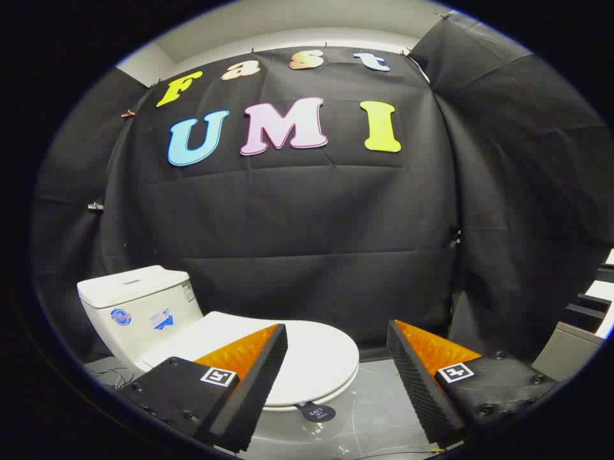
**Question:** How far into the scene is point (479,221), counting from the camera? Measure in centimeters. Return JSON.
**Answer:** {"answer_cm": 59.3}

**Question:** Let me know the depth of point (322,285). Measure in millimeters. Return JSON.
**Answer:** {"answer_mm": 750}

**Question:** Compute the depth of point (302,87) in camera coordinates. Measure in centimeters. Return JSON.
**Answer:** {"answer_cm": 77.5}

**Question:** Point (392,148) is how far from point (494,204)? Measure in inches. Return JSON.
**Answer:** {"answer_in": 19.0}

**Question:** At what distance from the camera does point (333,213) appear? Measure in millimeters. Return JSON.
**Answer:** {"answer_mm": 759}

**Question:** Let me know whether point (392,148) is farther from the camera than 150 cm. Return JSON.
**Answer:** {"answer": false}

